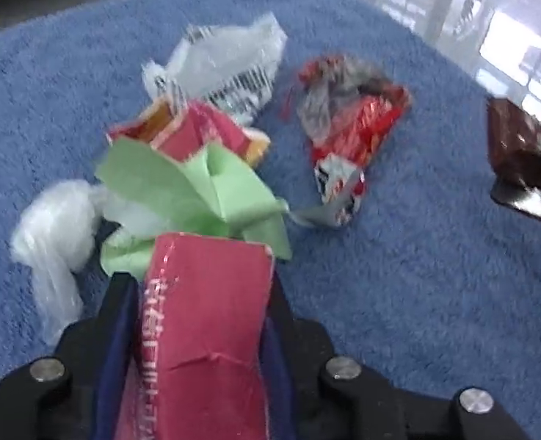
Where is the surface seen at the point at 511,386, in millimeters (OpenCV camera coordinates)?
(123, 85, 193)

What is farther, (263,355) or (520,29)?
(520,29)

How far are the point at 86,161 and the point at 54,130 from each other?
3.4 cm

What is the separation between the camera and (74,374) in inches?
3.09

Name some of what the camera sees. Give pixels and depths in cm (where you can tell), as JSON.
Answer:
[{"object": "clear plastic bag", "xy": [54, 236]}, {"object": "white printed bag", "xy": [223, 67], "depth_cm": 24.4}, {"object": "pink wrapper", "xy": [197, 368], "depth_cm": 10.1}, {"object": "green paper", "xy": [180, 192], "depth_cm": 16.7}, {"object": "red wrapper", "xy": [349, 127], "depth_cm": 25.4}]

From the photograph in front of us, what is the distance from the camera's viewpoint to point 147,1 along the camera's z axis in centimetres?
33.7

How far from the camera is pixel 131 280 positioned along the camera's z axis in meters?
0.111

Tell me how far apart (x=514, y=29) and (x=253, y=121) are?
76.06 inches

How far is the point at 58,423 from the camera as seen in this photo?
68 mm

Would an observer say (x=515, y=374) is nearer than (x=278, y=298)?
No

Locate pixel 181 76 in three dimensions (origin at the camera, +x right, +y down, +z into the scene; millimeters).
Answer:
(-47, -77, 230)

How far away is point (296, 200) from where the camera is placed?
24.0cm

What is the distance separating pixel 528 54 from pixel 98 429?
1.945 m

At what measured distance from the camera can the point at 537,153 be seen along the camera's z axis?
165mm

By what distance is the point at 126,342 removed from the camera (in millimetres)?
99

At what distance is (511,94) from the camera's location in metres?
1.288

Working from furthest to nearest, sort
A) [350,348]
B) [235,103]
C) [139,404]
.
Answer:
[235,103] → [350,348] → [139,404]

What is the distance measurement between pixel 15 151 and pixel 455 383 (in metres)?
0.262
